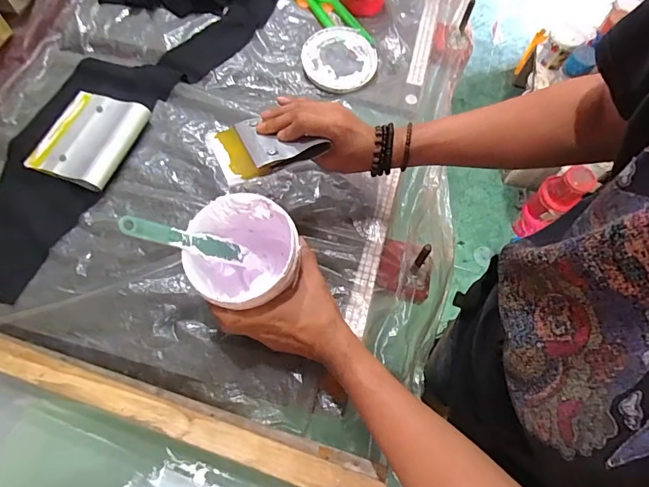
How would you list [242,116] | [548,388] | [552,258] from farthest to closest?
[242,116], [548,388], [552,258]

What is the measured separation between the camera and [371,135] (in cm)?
50.9

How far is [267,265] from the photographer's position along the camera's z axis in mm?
538

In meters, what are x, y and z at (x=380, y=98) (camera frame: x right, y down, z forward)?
(0.098, -0.254, 0.719)

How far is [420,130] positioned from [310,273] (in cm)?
21.7

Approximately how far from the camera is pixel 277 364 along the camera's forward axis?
0.512 metres

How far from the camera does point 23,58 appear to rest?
71.7 centimetres

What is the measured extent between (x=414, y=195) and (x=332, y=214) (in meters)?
0.165

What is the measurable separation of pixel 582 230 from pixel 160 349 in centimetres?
47.4

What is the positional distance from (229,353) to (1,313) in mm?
301

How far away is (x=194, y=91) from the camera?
0.698 meters

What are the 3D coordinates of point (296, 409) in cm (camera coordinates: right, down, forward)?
(-3.5, 20.3, 50.1)

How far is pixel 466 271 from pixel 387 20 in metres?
1.018

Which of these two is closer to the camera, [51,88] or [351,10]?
[51,88]

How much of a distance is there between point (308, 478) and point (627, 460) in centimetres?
26.5

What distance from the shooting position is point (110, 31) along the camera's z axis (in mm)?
766

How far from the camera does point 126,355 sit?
1.696 feet

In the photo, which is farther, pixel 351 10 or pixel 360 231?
pixel 351 10

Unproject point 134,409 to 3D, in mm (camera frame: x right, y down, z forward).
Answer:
(-185, 162, 398)

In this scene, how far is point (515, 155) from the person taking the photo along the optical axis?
466 mm

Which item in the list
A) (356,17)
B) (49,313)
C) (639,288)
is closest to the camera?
(639,288)

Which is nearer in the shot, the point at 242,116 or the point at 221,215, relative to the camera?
the point at 221,215

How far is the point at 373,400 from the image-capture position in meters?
0.376
